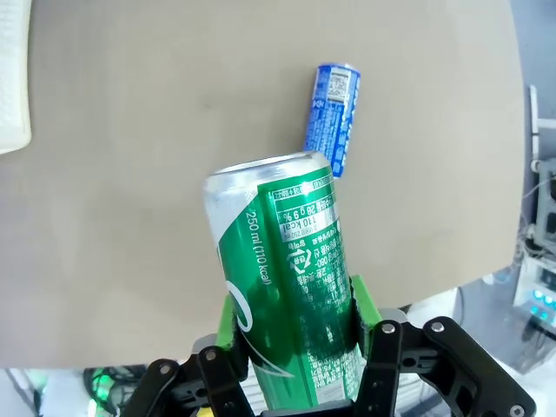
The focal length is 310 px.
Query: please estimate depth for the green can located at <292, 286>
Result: 11.0 centimeters.
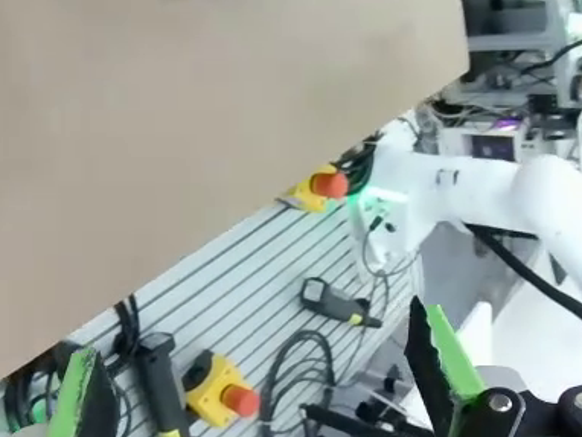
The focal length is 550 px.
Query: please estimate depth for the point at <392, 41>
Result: 77.9 centimeters.
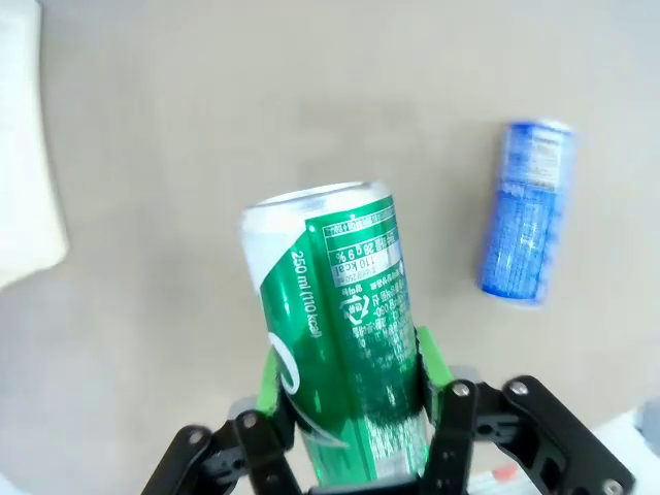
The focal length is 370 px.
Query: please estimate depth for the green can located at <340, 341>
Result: 10.7 centimeters.
